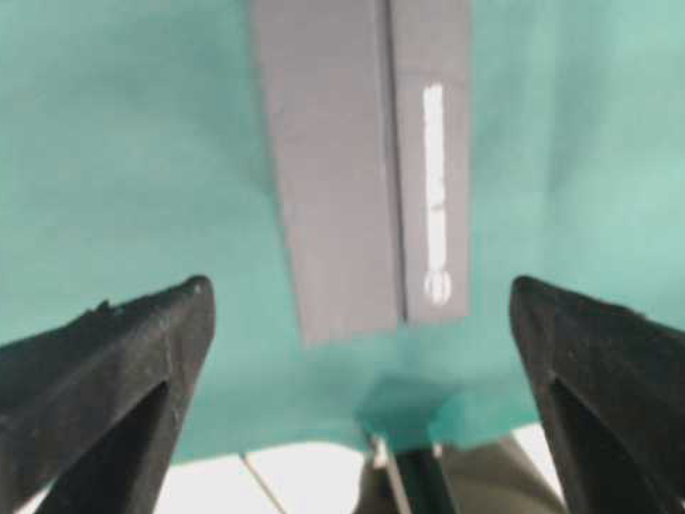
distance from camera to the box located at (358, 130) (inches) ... 9.6
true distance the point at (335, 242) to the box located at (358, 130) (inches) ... 1.4
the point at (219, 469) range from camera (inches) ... 17.1
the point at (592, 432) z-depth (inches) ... 5.2
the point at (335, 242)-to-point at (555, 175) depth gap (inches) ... 4.3
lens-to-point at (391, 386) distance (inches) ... 16.5
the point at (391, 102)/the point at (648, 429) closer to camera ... point at (648, 429)
